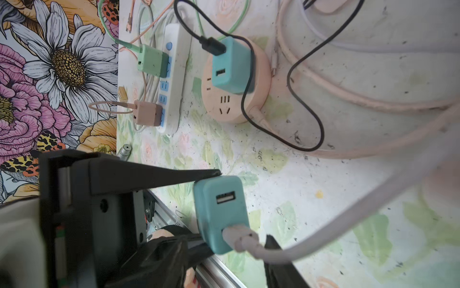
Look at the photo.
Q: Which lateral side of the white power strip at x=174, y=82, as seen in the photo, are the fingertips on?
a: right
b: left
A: a: right
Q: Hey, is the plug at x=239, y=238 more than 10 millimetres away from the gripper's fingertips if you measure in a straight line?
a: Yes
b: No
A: a: Yes
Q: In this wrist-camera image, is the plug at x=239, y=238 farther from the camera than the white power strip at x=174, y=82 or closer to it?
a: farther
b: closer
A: b: closer
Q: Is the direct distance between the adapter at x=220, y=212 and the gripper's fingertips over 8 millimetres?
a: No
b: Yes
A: b: Yes
